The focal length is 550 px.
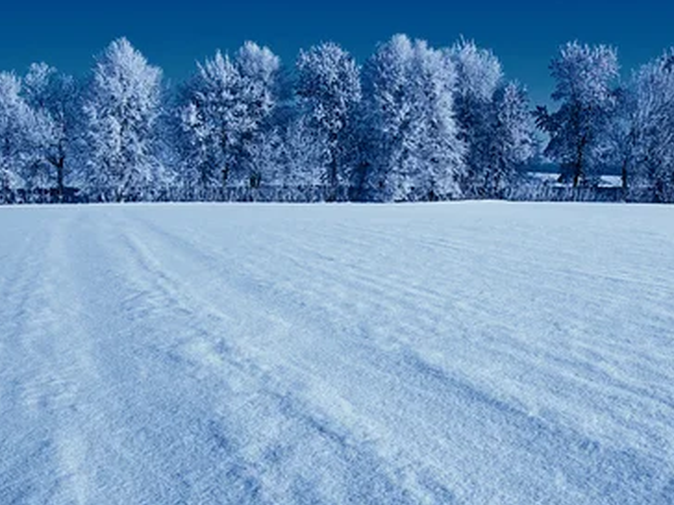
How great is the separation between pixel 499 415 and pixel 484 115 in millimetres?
41448

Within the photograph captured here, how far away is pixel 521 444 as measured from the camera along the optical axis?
2.46 meters

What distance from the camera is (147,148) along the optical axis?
133 ft

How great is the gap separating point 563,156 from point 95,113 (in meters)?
32.5

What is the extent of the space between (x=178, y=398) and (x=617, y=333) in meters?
3.31

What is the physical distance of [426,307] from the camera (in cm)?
538

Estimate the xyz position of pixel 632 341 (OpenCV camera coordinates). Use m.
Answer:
(2.22, 0.67, 4.03)

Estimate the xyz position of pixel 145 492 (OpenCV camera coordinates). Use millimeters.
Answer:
(-757, 956, 2171)

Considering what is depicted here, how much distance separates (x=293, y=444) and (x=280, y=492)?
1.36 feet

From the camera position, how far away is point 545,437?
2.52 m

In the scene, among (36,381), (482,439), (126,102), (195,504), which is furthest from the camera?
(126,102)

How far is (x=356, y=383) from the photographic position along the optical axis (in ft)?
11.0

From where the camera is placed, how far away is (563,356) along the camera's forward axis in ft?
12.2

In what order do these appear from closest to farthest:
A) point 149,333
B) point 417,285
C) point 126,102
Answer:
point 149,333 → point 417,285 → point 126,102

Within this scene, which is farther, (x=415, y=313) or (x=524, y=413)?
(x=415, y=313)

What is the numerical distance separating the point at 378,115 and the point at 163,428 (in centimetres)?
3541

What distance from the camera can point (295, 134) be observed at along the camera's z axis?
1625 inches

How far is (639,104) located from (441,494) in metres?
40.1

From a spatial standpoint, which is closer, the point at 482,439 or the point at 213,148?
the point at 482,439

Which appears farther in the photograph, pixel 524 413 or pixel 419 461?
pixel 524 413

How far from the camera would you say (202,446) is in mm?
2579

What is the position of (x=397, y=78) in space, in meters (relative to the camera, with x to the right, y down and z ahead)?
(4.04, -11.42, 37.27)

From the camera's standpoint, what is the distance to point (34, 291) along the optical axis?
22.0ft
